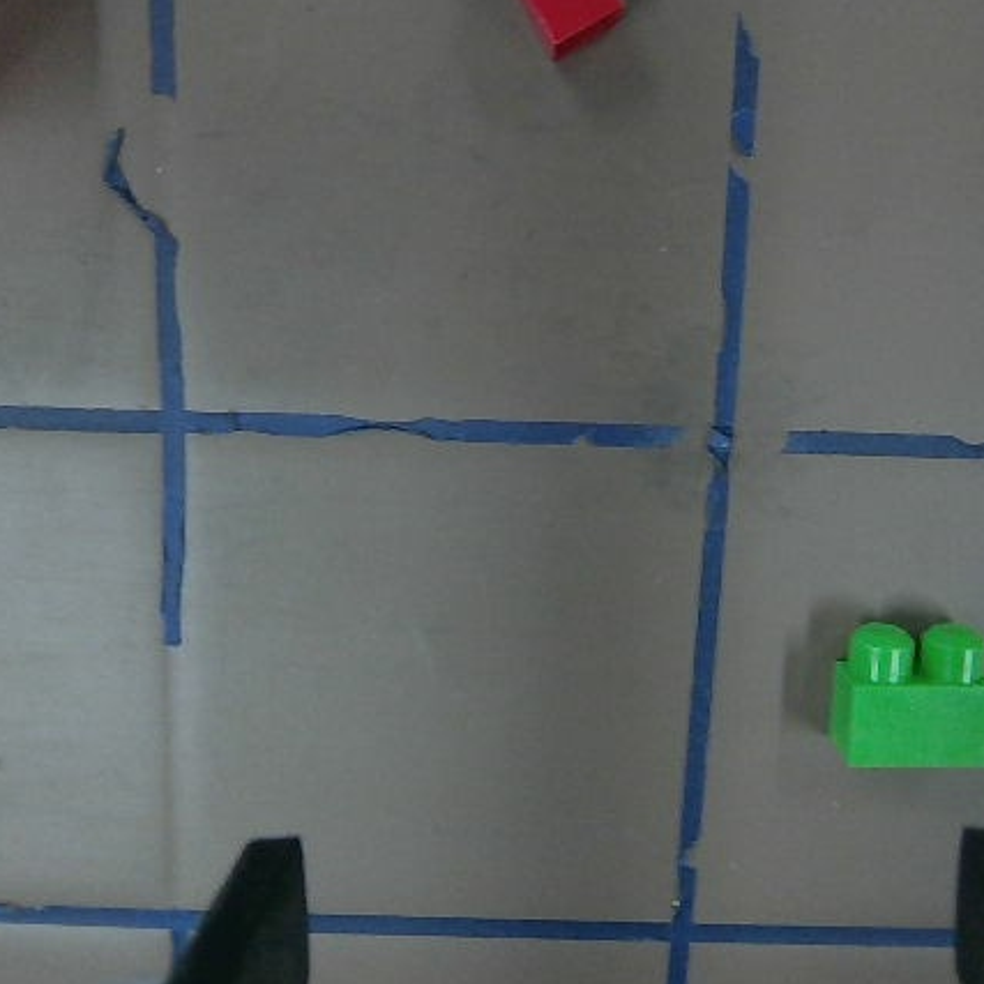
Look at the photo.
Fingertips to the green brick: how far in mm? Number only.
338
